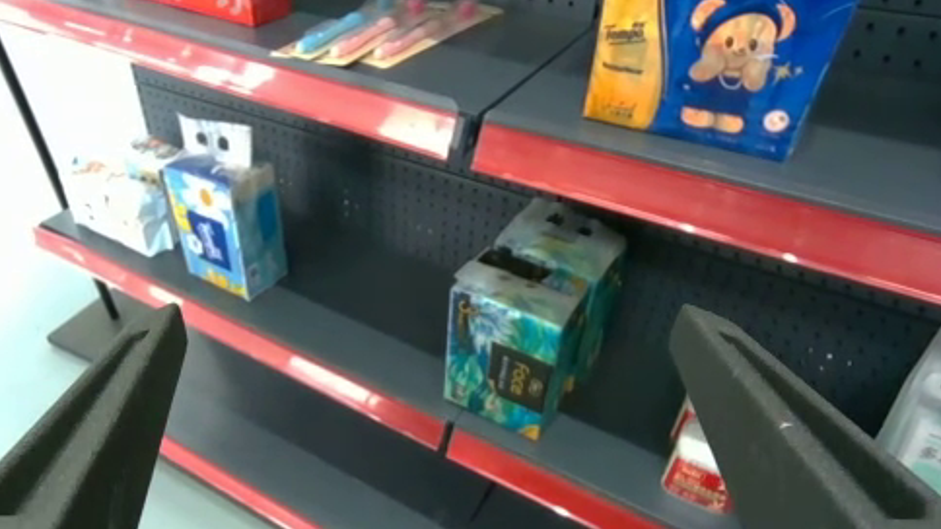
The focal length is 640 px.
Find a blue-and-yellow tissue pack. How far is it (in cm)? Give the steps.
Location: (710, 61)
Edges: (599, 36), (821, 76)
Apparent size = √((821 − 599)² + (76 − 36)²) = 226 px
Physical size ≈ 15.2 cm
Distance from the camera = focal length × physical size / apparent size = 640 × 15.2 / 226 = 43.0 cm
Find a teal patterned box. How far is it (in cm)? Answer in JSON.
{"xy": [564, 242], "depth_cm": 74.8}
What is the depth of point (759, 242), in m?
0.448
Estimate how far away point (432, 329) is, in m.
0.912
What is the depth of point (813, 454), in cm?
8.9
